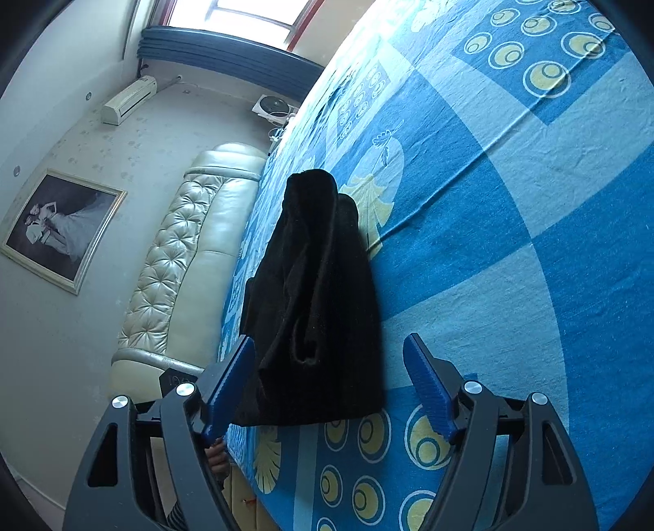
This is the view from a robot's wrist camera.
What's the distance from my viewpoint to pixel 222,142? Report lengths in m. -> 1.973 meters.
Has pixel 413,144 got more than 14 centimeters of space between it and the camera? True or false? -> True.
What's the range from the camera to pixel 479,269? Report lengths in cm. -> 10.1 centimeters.
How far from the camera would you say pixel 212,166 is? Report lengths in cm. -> 146.9 centimeters.
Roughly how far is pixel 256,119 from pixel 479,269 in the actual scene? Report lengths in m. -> 2.930 meters.
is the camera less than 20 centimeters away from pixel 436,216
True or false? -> True.
